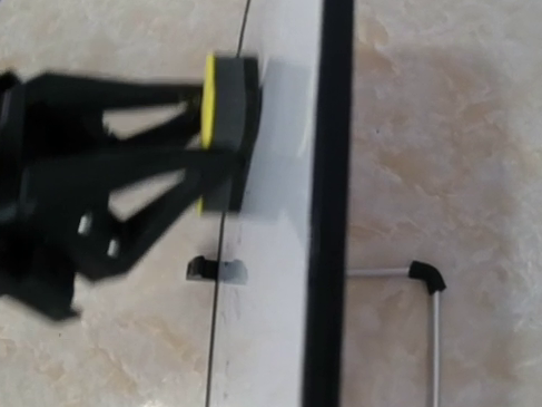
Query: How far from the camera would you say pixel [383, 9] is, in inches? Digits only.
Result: 16
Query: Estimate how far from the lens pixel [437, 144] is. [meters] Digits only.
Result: 0.36
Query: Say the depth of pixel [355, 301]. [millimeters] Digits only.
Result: 357
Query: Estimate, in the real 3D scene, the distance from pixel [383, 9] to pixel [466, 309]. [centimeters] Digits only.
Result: 23
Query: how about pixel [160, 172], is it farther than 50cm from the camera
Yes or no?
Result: No.
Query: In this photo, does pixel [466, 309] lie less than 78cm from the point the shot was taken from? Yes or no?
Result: Yes.
